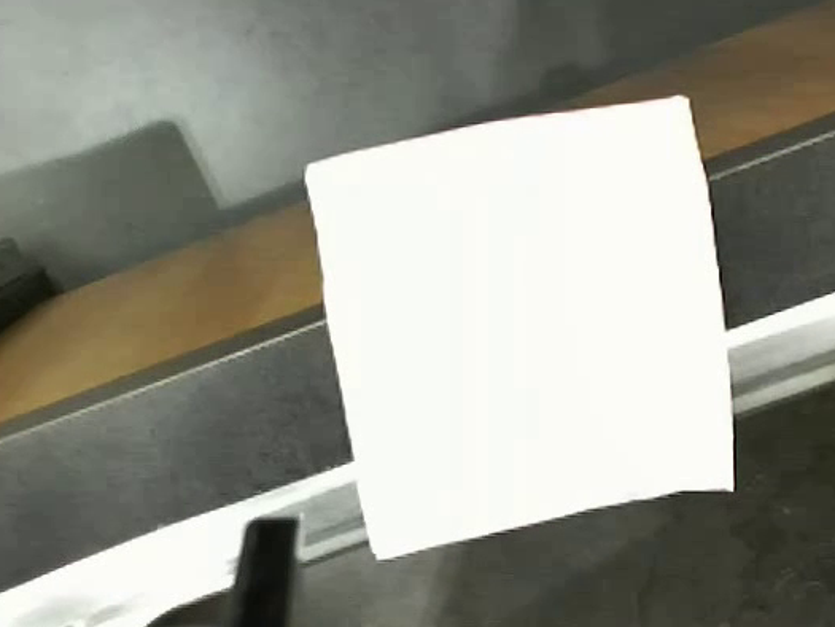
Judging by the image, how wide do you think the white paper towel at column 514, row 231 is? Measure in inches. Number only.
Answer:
5.6
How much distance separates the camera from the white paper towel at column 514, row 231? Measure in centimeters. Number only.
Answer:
42.5
